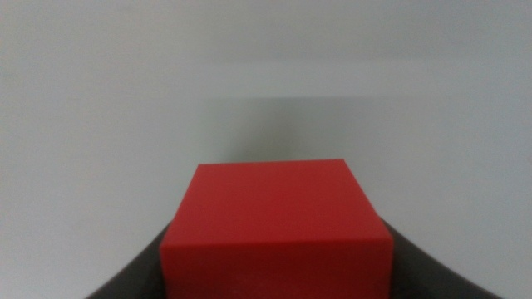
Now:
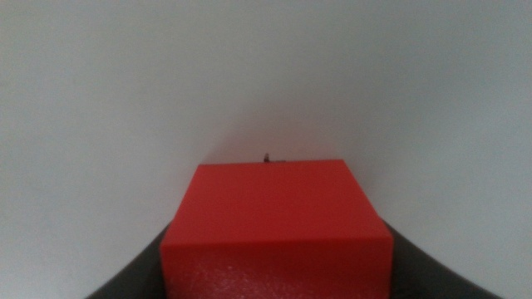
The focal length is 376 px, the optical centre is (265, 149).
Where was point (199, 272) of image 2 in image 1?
moved
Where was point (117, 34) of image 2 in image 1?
[508, 42]
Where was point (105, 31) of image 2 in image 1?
[503, 40]
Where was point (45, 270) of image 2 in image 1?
[435, 176]
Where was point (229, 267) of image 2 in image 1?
moved
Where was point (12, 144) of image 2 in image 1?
[440, 98]
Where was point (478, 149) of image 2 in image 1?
out of view
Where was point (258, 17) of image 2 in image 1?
out of view
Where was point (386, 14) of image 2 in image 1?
out of view
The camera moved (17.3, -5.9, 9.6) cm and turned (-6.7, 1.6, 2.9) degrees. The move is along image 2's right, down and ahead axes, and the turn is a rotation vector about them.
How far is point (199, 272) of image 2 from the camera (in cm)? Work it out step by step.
Same point in image 1: it moved, so can't triangulate
Depth ~ 8.5 cm
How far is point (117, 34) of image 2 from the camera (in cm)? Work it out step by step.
Same point in image 1: (508, 42)
Lens distortion: small
Without the rotation = (508, 42) rotated by (6.7, -1.6, -2.9) degrees = (496, -17)
Shift in x = 496 - 117 = 379 px
Pixels from centre = 496 - 265 = 231 px
Depth = (focal length * move right - pixels from centre * move ahead) / shift = (376 * 17.3 - 231 * 9.6) / 379 = (6504.8 - 2217.6) / 379 = 4287.2 / 379 = 11.3 cm
